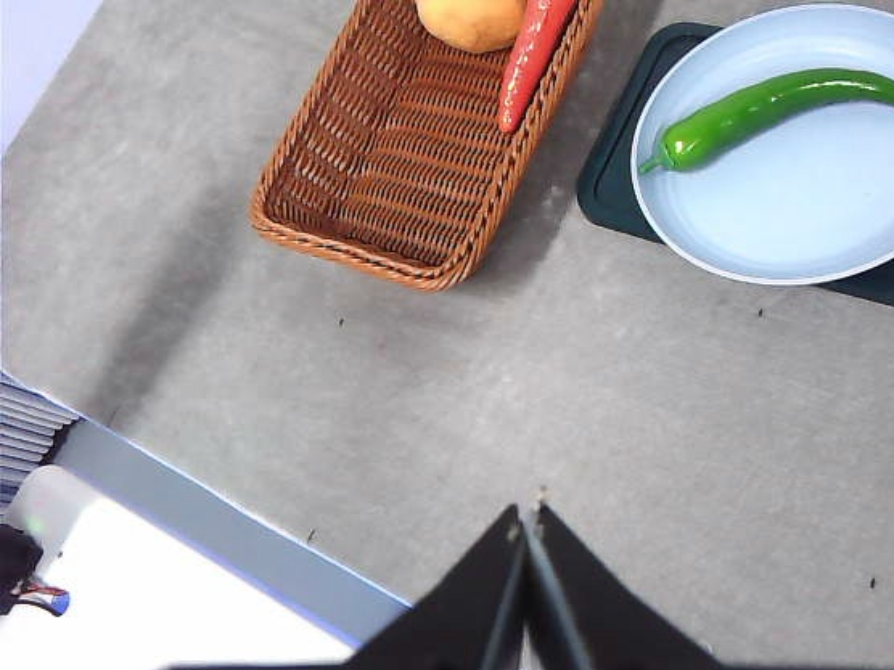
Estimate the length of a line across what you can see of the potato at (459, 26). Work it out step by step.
Physical size ≈ 7.1 cm
Edges: (425, 26), (520, 26)
Size in pixels = 520 − 425 = 95 px
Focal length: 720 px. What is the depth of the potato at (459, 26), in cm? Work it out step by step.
Depth = focal length × physical size / size in pixels = 720 × 7.1 / 95 = 53.8 cm
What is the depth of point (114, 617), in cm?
52.4
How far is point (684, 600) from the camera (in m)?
0.407
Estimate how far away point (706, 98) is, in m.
0.483
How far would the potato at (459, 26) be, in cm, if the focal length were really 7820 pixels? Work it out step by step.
Depth = focal length × physical size / size in pixels = 7820 × 7.1 / 95 = 584.4 cm
